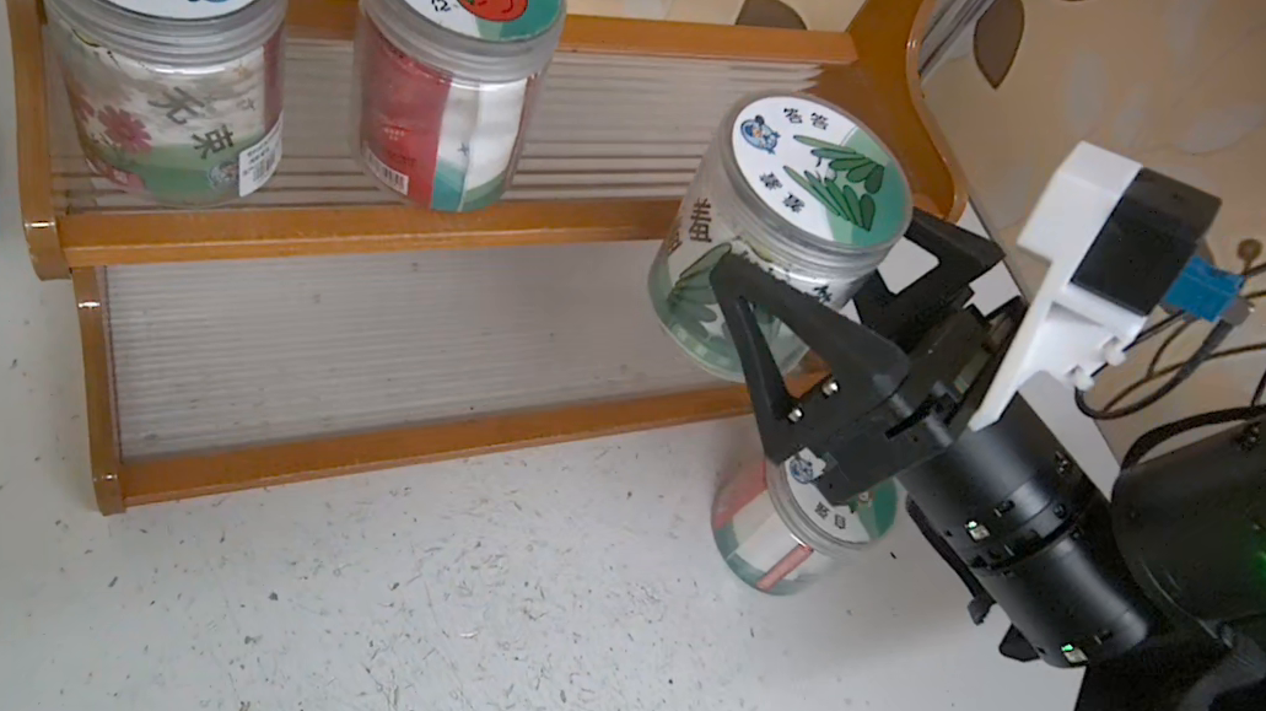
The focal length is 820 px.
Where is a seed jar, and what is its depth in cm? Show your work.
Position in the image: (795, 199)
Edge pixels: (698, 172), (846, 300)
Apparent span = √((846 − 698)² + (300 − 172)²) = 196 px
Physical span ≈ 7.7 cm
Depth = focal length × physical span ÷ apparent span = 820 × 7.7 ÷ 196 = 32.2 cm
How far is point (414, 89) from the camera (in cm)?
33.4
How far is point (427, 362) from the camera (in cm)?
53.0
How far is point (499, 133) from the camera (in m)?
0.354
